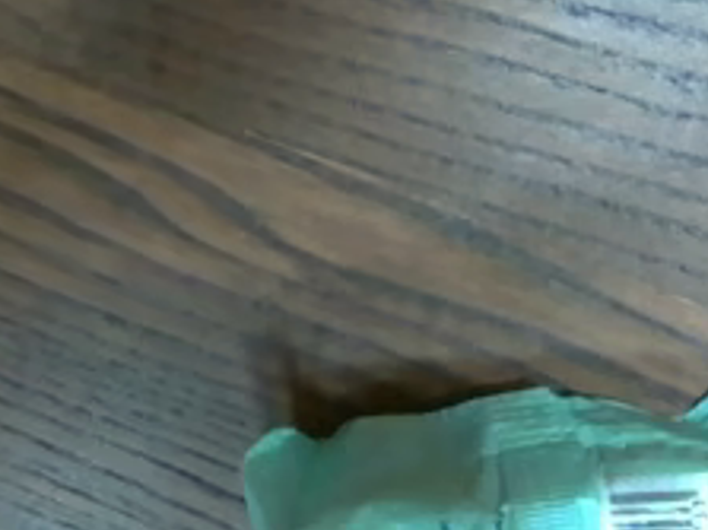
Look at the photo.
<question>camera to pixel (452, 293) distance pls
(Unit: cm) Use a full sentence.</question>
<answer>The z-distance from the camera to pixel (452, 293) is 16.5 centimeters.</answer>
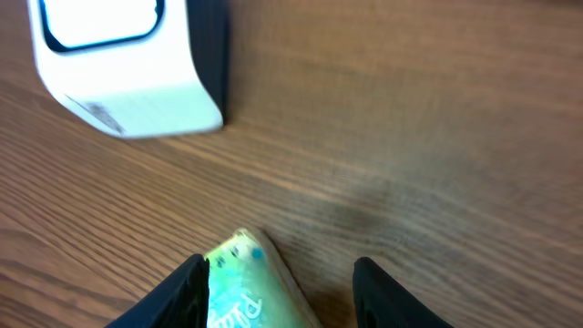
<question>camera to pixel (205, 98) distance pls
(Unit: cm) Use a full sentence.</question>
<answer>The z-distance from the camera to pixel (205, 98) is 16.4 centimeters.</answer>
